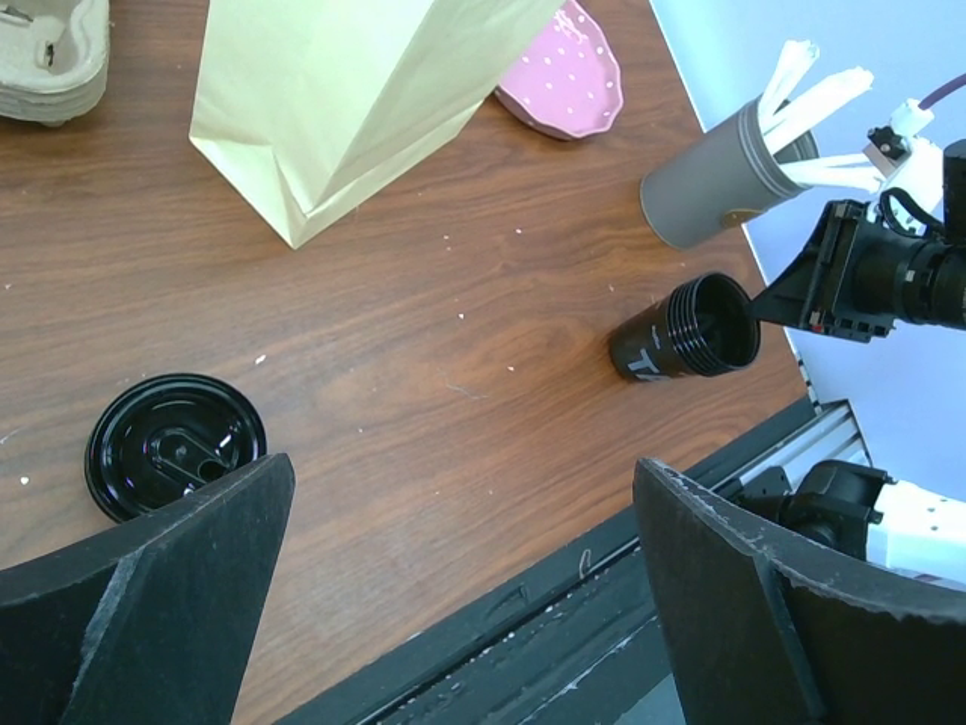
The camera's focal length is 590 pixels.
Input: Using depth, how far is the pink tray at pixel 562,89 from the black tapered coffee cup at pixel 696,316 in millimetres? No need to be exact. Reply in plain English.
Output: It's about 310 millimeters.
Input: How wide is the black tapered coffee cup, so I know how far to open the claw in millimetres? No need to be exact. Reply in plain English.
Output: About 76 millimeters.
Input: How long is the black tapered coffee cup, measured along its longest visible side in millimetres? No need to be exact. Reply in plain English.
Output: around 131 millimeters
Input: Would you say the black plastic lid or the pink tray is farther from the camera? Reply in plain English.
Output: The pink tray, by depth.
